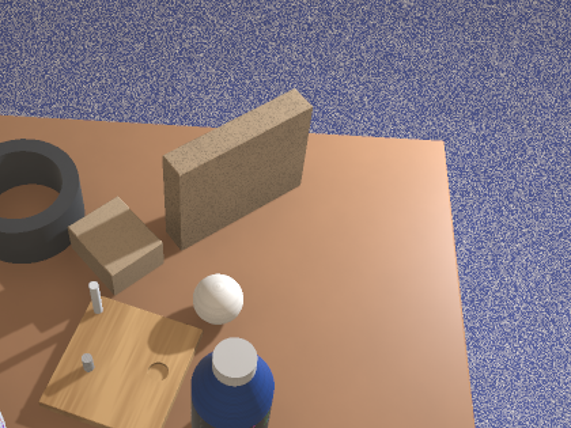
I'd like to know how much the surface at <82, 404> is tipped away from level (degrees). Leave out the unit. 0
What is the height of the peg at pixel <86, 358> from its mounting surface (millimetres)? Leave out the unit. 16
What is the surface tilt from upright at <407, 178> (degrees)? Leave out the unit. 90
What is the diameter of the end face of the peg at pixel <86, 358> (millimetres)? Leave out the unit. 9
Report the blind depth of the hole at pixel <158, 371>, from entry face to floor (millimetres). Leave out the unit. 3
